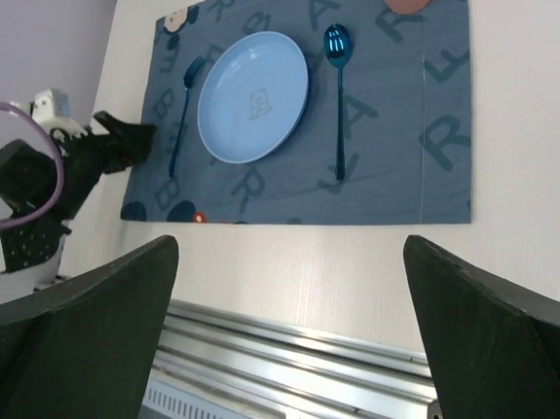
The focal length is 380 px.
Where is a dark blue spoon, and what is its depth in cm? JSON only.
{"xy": [336, 39], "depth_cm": 49.0}
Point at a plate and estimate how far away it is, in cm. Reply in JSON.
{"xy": [254, 90], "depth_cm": 57.1}
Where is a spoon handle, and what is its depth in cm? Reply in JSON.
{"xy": [341, 171], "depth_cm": 46.9}
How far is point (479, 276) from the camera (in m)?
0.101
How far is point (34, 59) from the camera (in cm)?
80.0
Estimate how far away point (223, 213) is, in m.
0.556
